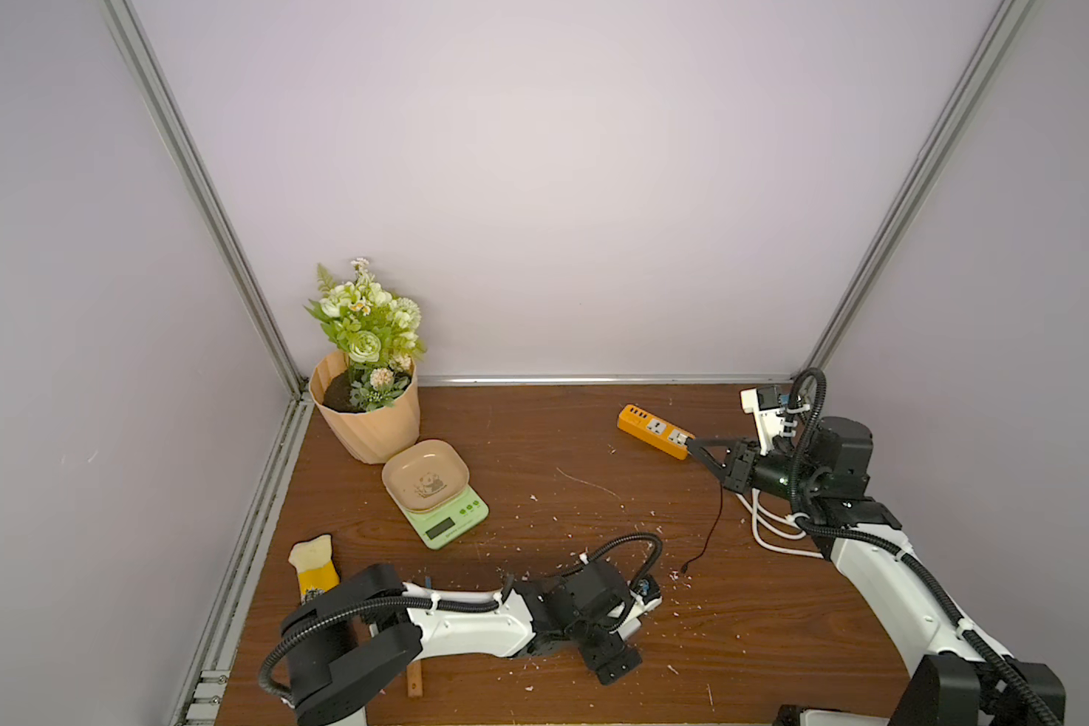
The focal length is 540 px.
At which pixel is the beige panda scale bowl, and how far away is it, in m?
(425, 474), 1.028 m
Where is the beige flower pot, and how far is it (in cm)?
(391, 433), 99.2 cm
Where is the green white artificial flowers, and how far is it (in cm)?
(377, 332), 94.0 cm
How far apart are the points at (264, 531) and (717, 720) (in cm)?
85.0
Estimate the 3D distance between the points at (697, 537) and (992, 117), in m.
0.769
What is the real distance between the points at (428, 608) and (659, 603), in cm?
39.6
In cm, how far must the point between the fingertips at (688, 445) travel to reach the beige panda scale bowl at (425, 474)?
49.4
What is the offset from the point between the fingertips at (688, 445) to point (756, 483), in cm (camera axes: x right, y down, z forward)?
6.7, 4.9, -7.4
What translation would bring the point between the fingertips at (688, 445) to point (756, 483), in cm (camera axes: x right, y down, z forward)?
6.8, 4.8, -7.4
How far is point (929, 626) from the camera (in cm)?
45.9
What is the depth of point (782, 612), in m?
0.899
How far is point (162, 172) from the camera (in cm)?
85.4
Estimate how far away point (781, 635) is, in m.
0.876
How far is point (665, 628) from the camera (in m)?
0.874
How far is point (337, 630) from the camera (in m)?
0.482
